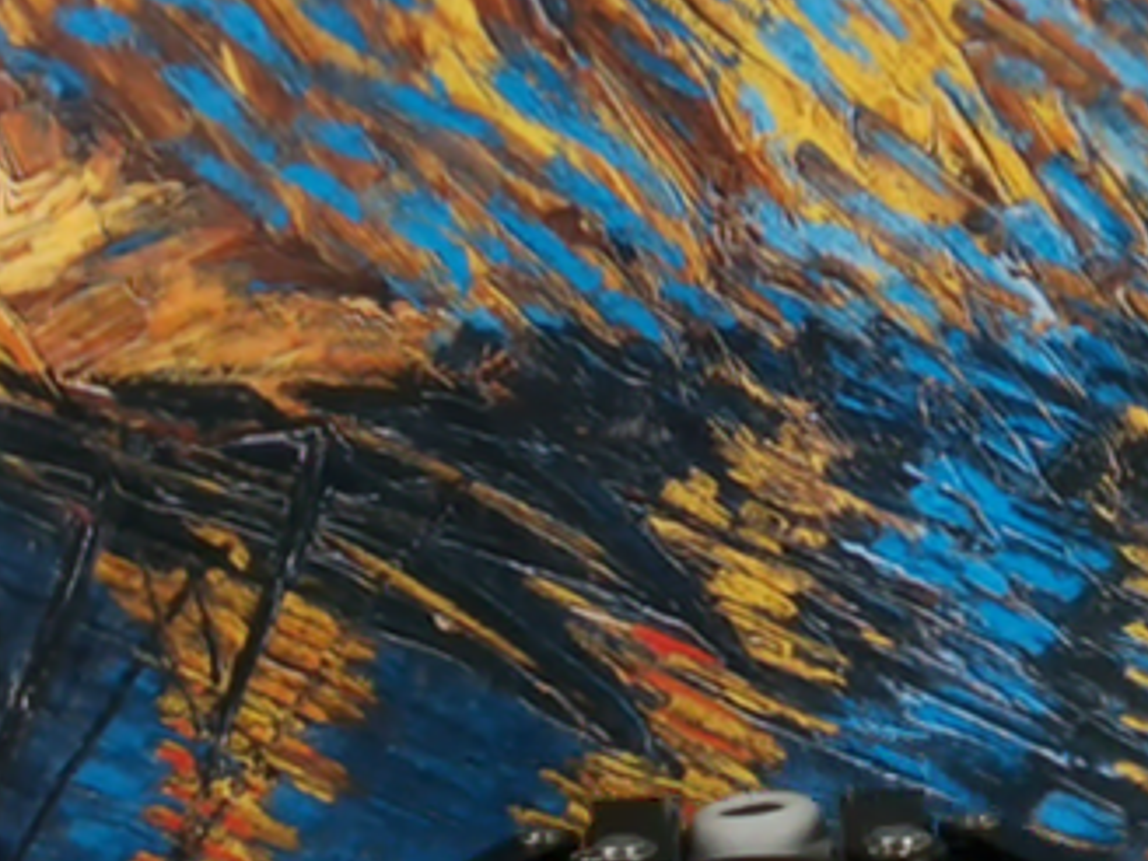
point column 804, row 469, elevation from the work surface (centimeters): 0.0
